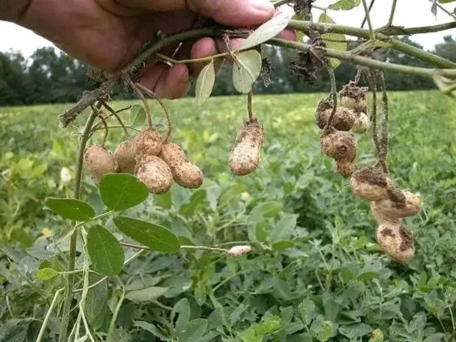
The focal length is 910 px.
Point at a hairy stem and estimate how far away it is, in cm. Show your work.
Location: (383, 124)
Edge pixels: (381, 71), (385, 173)
Apparent size = √((385 − 381)² + (173 − 71)²) = 102 px
Real size ≈ 6.7 cm
Distance = focal length × real size ÷ apparent size = 910 × 6.7 ÷ 102 = 59.8 cm
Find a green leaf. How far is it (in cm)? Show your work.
Location: (148, 234)
Edge pixels: (113, 219), (179, 247)
Apparent size = √((179 − 113)² + (247 − 219)²) = 72 px
Real size ≈ 4.5 cm
Distance = focal length × real size ÷ apparent size = 910 × 4.5 ÷ 72 = 56.9 cm
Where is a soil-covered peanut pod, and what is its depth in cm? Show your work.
Location: (247, 148)
Edge pixels: (238, 175), (256, 119)
Apparent size = √((256 − 238)² + (175 − 119)²) = 59 px
Real size ≈ 3.8 cm
Distance = focal length × real size ÷ apparent size = 910 × 3.8 ÷ 59 = 58.6 cm
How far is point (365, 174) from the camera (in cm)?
58.6
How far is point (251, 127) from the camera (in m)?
0.609
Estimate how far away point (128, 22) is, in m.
0.824
